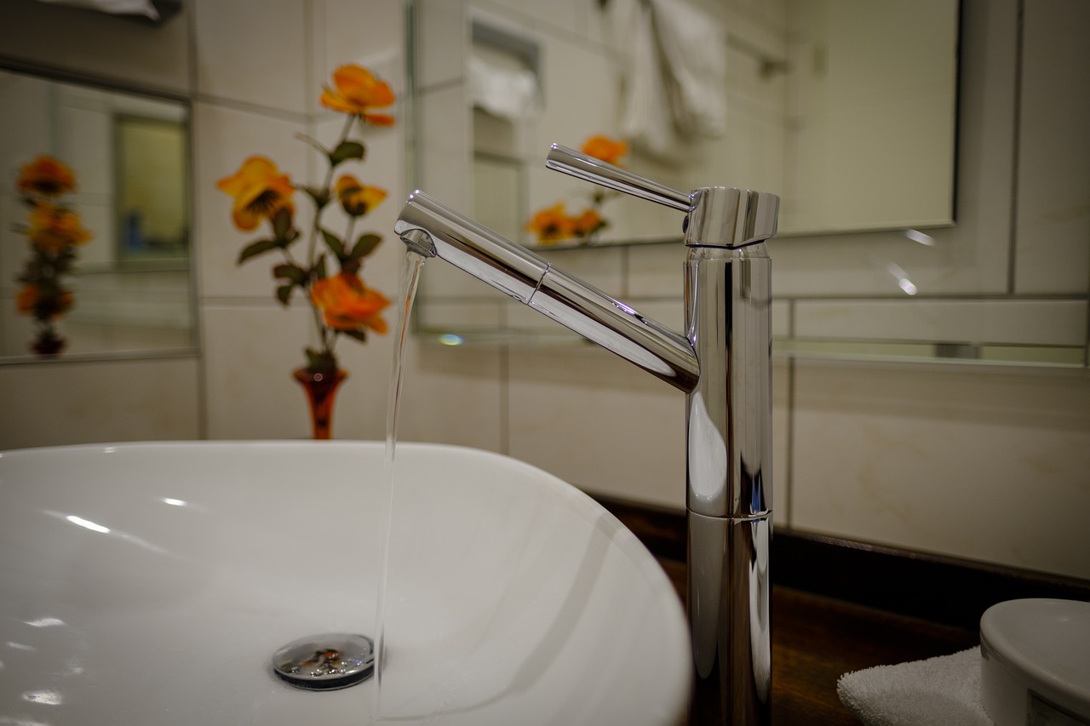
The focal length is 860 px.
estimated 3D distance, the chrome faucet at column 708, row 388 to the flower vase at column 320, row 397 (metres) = 0.472
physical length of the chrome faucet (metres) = 0.301
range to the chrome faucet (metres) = 0.429
